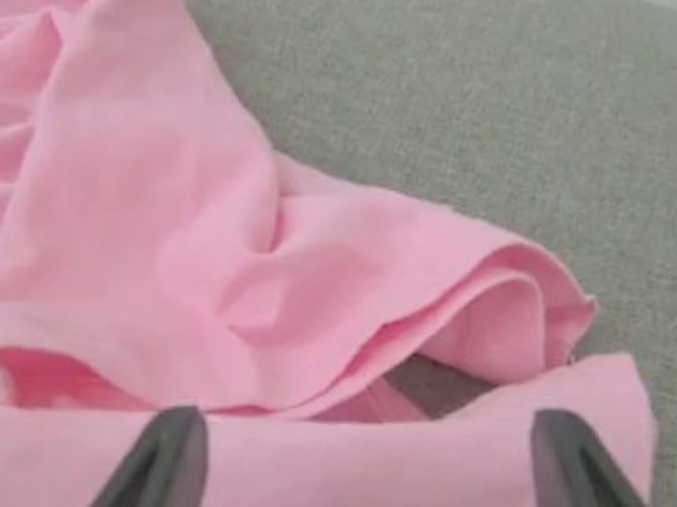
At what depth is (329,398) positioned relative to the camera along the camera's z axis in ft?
0.549

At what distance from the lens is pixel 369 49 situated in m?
0.292

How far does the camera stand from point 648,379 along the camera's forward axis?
0.212 metres

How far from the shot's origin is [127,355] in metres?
0.165

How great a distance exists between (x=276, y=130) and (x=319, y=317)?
9.4cm

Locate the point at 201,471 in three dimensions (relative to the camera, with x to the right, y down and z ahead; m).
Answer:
(-0.017, 0.027, 0.103)

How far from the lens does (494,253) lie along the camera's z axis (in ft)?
0.567

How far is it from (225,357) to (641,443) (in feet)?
0.282

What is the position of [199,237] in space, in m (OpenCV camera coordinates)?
(-0.029, -0.003, 0.183)

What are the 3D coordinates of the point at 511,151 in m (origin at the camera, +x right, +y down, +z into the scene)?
(0.053, -0.031, 0.266)

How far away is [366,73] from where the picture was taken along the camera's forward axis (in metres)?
0.281

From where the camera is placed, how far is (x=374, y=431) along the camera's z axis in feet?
0.499

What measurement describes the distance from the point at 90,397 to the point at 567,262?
0.444 ft

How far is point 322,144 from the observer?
0.253m

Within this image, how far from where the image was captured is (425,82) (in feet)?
0.930
